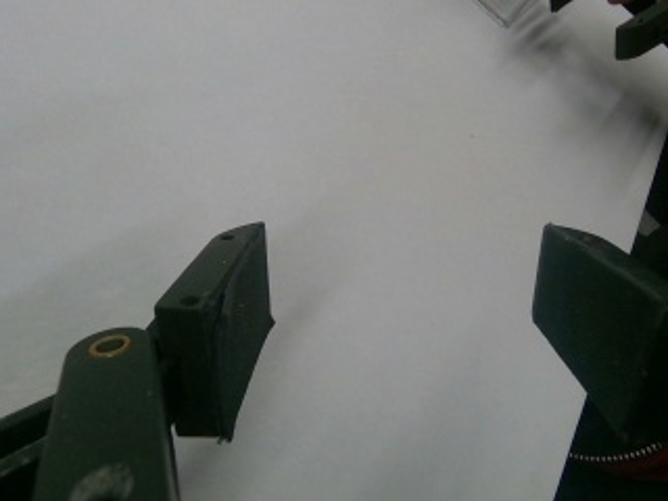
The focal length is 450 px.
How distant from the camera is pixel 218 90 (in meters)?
0.19

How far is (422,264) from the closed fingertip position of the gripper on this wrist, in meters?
0.08

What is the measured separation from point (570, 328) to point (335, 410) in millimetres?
83

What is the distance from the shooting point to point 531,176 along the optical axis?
0.826 ft

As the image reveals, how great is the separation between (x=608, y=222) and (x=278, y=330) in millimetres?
218

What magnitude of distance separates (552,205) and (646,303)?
0.630 ft

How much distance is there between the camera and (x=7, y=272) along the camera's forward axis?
0.426ft

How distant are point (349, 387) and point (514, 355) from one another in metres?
0.08

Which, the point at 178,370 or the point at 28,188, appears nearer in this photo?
the point at 178,370

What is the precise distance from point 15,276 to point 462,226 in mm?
171

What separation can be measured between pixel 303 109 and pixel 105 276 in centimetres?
11.1

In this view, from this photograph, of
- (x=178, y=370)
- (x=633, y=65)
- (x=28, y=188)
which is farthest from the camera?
(x=633, y=65)

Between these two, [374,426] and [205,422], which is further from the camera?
[374,426]

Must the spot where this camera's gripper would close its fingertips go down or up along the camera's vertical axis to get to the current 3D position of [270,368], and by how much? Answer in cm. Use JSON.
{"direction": "down", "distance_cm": 3.6}

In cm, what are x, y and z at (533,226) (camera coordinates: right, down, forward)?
(10.5, -1.3, 23.2)

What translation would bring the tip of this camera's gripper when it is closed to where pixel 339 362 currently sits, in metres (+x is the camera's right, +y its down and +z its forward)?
(-0.014, 0.036, 0.045)

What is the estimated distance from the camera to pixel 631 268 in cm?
8.0

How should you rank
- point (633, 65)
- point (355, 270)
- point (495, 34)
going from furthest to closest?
point (633, 65), point (495, 34), point (355, 270)

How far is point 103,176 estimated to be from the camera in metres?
0.15

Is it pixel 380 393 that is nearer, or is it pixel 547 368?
pixel 380 393

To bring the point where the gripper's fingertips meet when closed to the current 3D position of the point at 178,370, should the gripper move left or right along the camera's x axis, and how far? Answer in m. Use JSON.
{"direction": "left", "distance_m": 0.040}

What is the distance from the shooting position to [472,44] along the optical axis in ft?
0.96

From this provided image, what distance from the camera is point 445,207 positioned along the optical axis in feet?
0.70

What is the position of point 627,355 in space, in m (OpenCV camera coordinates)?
(0.051, 0.018, 0.075)

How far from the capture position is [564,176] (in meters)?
0.27

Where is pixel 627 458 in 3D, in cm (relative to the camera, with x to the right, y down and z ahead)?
(13.2, 9.3, 19.5)

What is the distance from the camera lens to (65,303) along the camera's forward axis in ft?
0.43
